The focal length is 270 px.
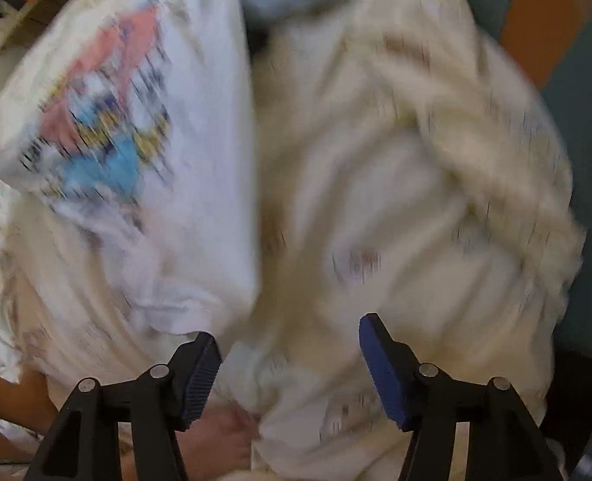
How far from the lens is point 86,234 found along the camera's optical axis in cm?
22.6

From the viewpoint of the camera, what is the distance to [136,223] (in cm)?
20.8

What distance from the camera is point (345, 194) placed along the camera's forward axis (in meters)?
0.164

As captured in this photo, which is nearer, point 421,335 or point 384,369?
point 384,369

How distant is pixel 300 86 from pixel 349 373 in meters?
0.213

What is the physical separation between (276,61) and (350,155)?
0.124 meters

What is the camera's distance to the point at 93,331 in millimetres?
214

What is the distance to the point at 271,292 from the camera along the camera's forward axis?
0.172 meters

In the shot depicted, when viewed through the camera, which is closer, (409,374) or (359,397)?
(409,374)

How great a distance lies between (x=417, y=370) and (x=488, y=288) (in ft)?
0.335

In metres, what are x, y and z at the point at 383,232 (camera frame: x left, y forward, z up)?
(-0.052, 0.154, 0.005)

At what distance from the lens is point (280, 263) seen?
0.566 ft

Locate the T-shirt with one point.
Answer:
(126, 141)

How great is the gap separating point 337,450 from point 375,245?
0.144 m

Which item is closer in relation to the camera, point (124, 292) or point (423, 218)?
point (423, 218)

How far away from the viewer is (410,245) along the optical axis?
0.149 m

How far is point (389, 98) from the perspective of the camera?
161 mm

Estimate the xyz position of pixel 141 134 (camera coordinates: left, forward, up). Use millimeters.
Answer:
(136, 196, 96)
